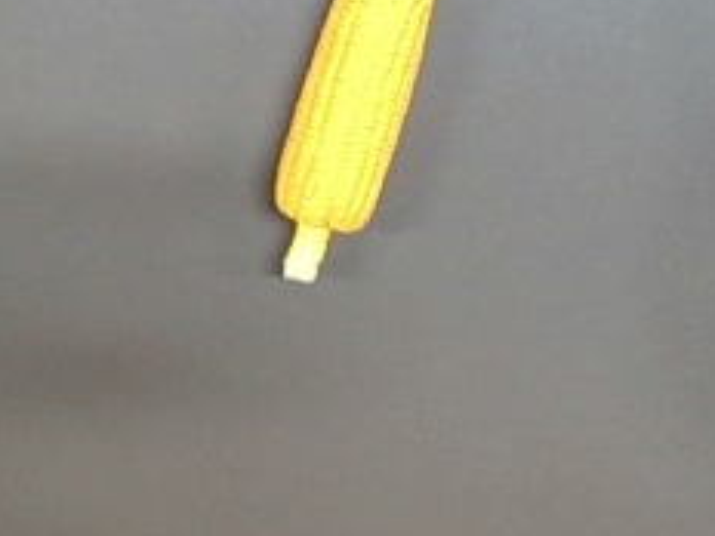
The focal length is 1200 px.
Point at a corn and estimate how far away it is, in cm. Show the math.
Position in the image: (368, 72)
Edges: (315, 50), (414, 83)
Size in pixels = sqrt((414 - 315)**2 + (83 - 50)**2) = 104 px
True size ~ 4.9 cm
Depth = focal length * true size / size in pixels = 1200 * 4.9 / 104 = 56.5 cm
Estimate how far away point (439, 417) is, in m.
0.63
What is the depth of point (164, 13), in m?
0.59
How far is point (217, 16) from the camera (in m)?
0.59
